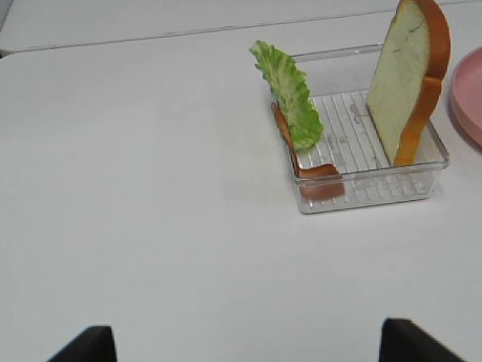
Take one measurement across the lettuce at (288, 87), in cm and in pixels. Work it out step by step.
True span: about 10.7 cm
Opposite edges: (267, 44), (315, 142)
Apparent span = sqrt((315 - 267)^2 + (142 - 44)^2) = 109 px
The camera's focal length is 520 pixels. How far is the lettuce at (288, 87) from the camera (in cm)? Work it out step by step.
Distance from the camera = focal length * true span / apparent span = 520 * 10.7 / 109 = 51.0 cm
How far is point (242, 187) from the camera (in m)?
0.501
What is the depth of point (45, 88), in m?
0.630
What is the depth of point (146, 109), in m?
0.591
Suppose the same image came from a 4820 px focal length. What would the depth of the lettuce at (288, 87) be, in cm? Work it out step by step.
Distance from the camera = focal length * true span / apparent span = 4820 * 10.7 / 109 = 473.2 cm
